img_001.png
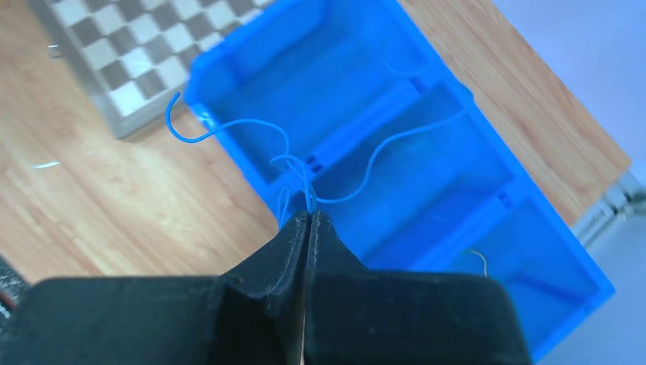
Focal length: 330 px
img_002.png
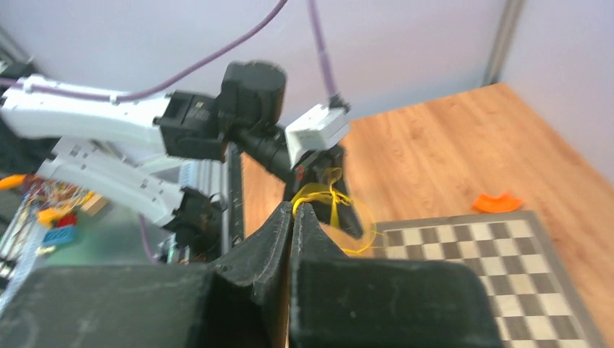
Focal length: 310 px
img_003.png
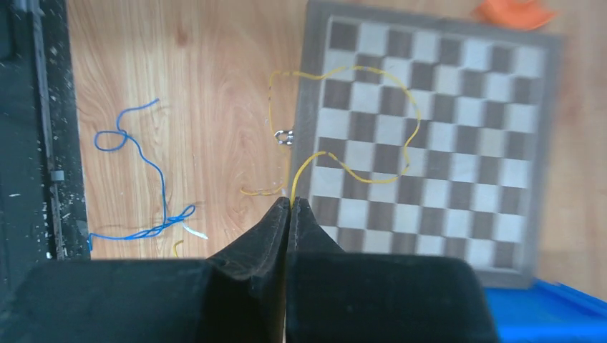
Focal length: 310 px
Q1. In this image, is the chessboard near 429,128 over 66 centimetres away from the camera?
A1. no

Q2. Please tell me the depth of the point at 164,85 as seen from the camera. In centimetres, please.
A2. approx. 32.9 centimetres

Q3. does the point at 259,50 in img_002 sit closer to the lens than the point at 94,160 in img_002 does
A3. no

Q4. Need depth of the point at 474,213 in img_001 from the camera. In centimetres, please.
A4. approx. 33.6 centimetres

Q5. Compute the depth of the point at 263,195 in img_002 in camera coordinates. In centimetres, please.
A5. approx. 71.4 centimetres

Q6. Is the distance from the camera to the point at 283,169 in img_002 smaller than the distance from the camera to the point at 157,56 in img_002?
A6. yes

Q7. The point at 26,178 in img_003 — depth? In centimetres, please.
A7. approx. 31.7 centimetres

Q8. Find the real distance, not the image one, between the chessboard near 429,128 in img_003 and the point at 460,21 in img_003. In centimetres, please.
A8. approx. 12.1 centimetres

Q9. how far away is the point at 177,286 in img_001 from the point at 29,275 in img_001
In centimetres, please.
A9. approx. 51.2 centimetres

